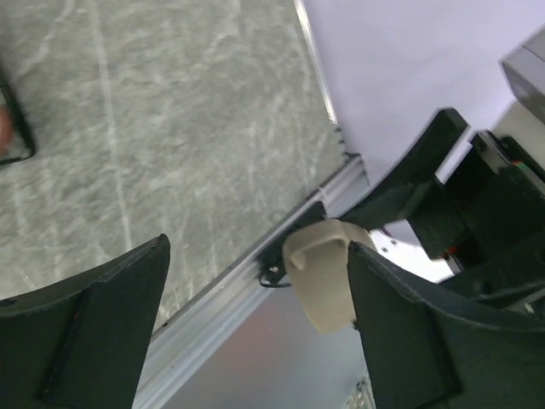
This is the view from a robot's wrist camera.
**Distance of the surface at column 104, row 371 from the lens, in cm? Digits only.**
9.4

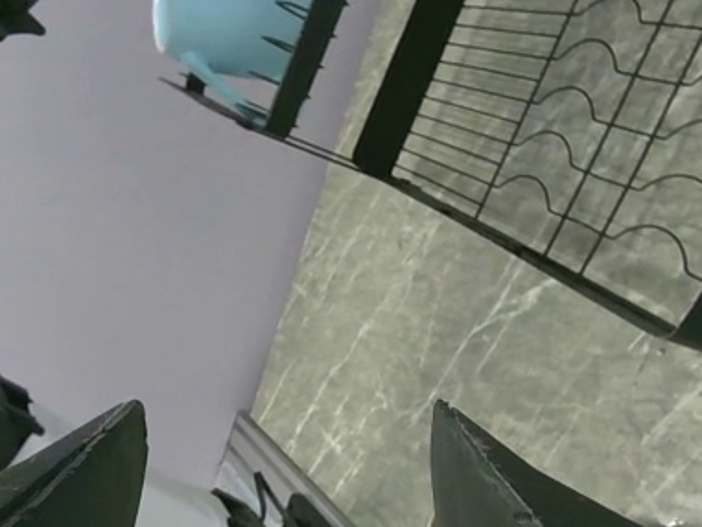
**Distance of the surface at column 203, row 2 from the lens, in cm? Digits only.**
47.5

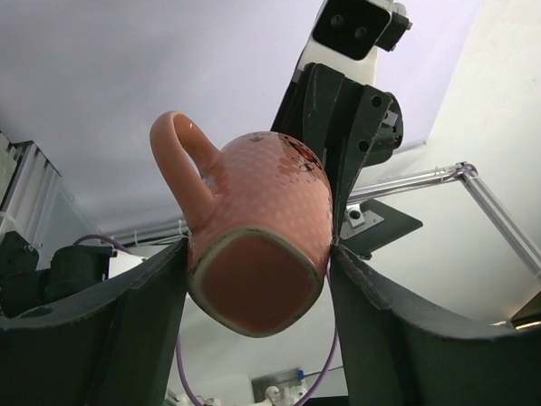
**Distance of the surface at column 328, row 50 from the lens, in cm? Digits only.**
24.5

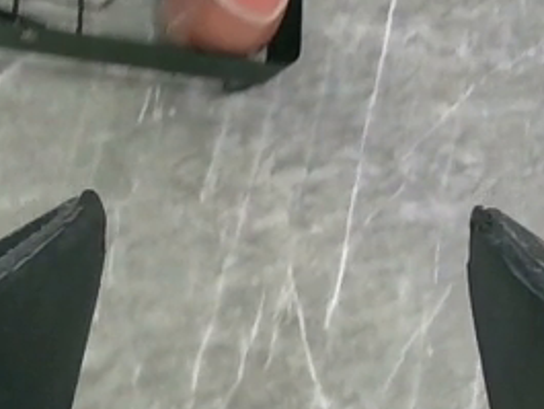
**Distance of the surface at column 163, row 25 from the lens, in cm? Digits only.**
50.1

